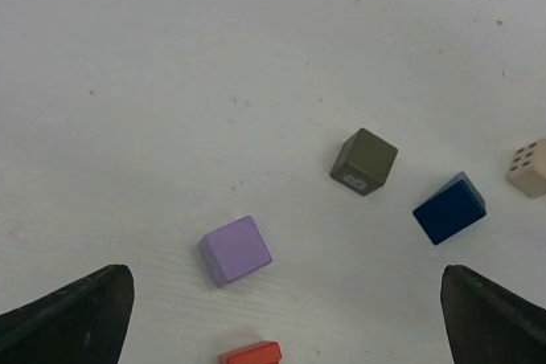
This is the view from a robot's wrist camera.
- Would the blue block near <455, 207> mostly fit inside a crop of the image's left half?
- no
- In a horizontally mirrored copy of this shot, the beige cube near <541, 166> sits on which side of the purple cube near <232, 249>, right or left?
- left
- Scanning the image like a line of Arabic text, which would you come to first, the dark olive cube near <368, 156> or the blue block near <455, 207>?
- the blue block
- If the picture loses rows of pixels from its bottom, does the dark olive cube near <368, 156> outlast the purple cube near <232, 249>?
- yes
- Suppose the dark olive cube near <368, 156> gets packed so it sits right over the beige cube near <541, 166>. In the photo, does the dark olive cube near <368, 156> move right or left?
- right
